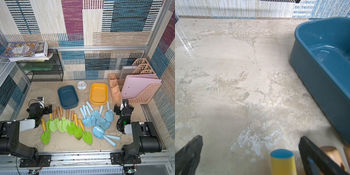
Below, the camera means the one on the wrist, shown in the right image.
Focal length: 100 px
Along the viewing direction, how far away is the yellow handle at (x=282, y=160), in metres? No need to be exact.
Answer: 0.10 metres
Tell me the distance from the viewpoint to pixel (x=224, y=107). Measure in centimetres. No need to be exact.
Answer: 17 centimetres
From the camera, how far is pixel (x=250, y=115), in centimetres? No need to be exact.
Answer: 17 centimetres
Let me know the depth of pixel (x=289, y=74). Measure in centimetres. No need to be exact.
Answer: 22 centimetres
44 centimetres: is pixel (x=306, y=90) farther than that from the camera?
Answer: no
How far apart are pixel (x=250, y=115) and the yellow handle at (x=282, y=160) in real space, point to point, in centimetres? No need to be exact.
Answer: 8 centimetres
